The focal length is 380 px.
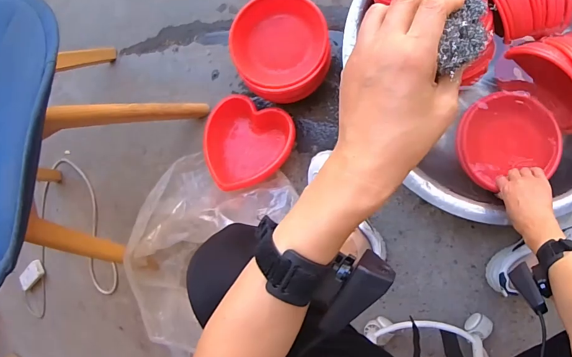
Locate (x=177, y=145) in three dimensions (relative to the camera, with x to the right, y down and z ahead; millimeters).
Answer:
(-250, -73, 842)

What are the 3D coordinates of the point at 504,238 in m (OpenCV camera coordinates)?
(0.434, 0.124, 0.671)

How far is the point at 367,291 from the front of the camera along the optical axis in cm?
26.3

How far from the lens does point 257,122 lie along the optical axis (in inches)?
29.13

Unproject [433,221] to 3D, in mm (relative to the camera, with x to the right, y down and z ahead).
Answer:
(287, 85, 704)

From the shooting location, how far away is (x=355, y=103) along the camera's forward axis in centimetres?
24.0

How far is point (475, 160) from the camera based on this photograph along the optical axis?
0.561 meters

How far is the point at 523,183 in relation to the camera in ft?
1.537

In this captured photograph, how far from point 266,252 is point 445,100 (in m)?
0.161

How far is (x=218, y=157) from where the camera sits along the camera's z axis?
29.83 inches

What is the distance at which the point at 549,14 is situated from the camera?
47.7 cm

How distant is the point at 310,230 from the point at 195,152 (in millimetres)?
625

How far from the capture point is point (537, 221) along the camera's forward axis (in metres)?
0.421

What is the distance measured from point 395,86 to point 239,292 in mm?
178

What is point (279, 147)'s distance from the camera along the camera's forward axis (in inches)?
28.80
